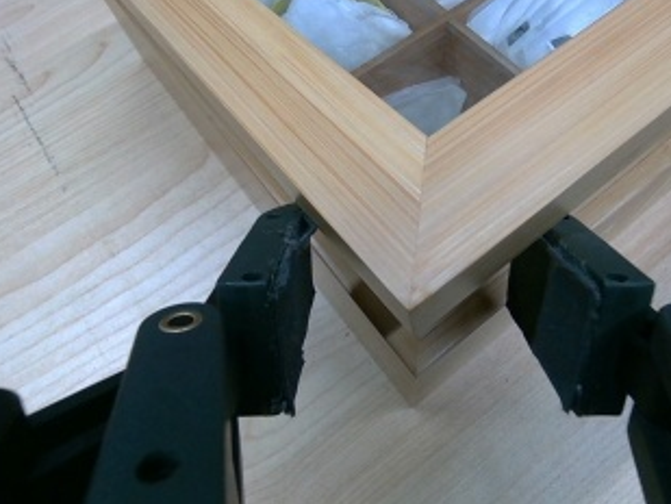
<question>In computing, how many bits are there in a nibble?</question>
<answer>Four bits</answer>
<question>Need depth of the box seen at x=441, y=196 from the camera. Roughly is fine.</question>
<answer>85 millimetres</answer>
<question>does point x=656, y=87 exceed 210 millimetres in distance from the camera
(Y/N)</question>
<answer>N</answer>
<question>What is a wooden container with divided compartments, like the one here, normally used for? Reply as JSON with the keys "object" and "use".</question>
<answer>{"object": "wooden container with divided compartments", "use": "storing and sorting small items"}</answer>
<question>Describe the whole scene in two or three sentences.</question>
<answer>A light wooden box with a mitred frame and divided compartments sits on a pale wood-grain surface, with one corner pointing toward the camera. White packets can be seen inside some of the compartments. Two dark gripper fingers are positioned on either side of the corner.</answer>
